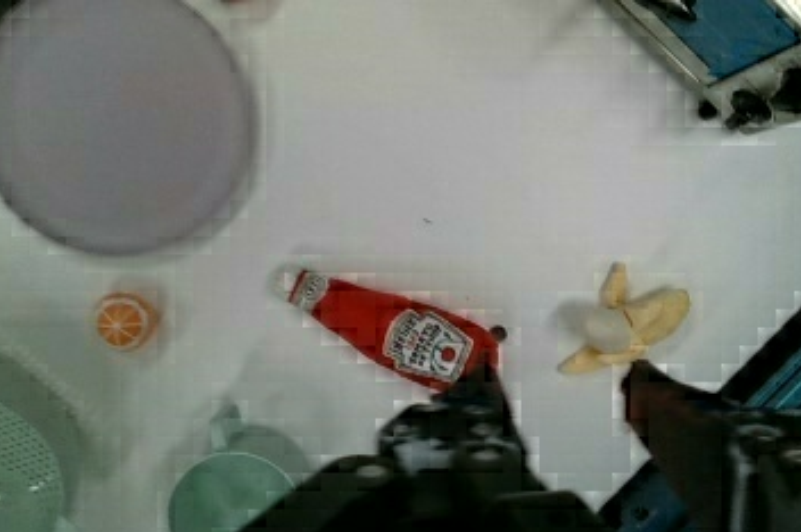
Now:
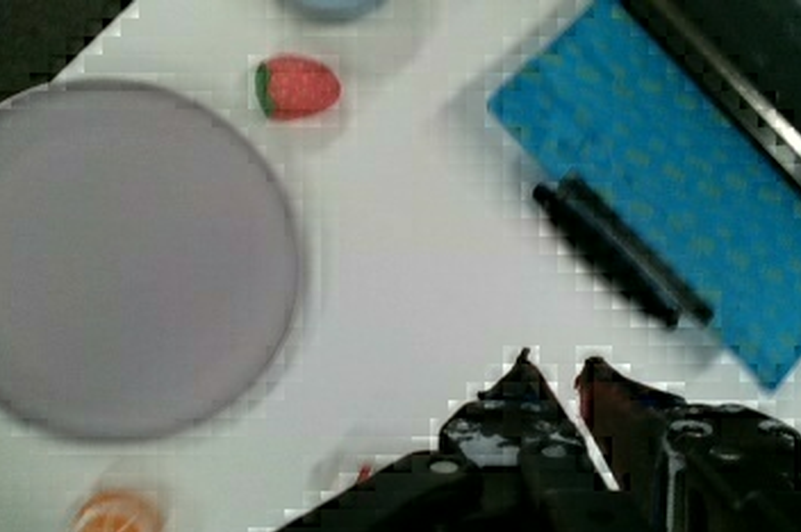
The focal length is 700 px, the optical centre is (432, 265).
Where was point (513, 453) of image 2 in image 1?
on the gripper
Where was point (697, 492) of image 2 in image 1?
on the gripper
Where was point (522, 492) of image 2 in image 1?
on the gripper
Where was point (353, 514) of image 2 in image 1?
on the gripper
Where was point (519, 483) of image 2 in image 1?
on the gripper
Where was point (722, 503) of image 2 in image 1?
on the gripper
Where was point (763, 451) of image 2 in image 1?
on the gripper
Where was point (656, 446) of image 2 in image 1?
on the gripper
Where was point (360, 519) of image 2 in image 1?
on the gripper
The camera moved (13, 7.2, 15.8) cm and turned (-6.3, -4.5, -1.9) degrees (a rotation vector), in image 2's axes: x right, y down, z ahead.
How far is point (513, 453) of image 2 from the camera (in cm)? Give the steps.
Match in image 1: it moves with the camera, so can't triangulate
Depth ≈ 11.2 cm
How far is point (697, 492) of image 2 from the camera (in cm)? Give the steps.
Match in image 1: it moves with the camera, so can't triangulate
Depth ≈ 11.0 cm
